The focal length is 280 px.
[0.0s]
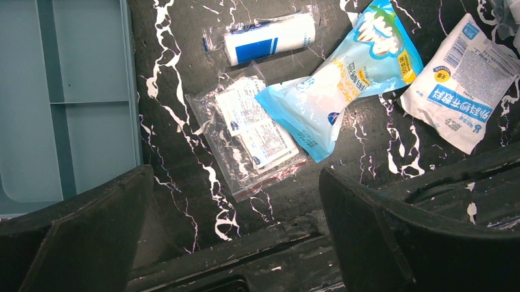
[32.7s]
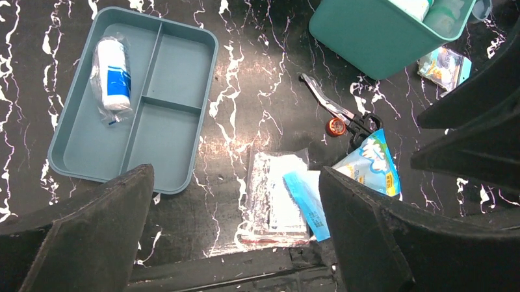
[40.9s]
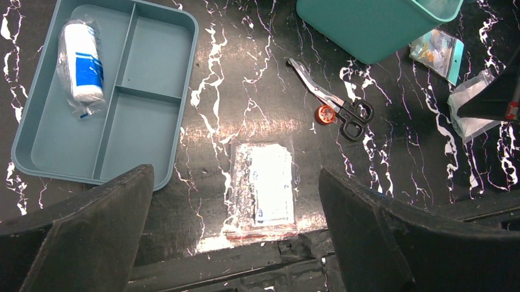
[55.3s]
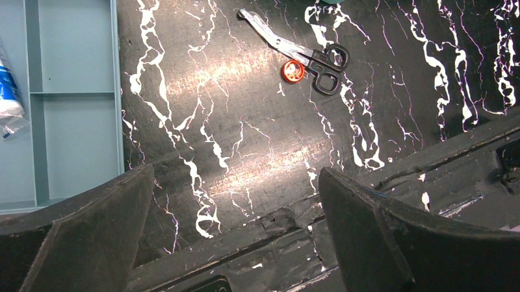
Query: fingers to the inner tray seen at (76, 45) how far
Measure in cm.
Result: 23.6
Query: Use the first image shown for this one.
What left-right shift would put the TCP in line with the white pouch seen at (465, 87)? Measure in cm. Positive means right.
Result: +23.5
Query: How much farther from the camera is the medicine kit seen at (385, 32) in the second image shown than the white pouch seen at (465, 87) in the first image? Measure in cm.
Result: 6.2
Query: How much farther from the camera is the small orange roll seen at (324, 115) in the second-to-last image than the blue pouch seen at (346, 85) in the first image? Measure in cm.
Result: 11.5
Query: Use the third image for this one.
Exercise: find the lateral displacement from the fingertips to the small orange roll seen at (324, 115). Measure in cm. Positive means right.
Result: +11.7
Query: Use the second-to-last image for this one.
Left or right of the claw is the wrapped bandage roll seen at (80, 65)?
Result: left
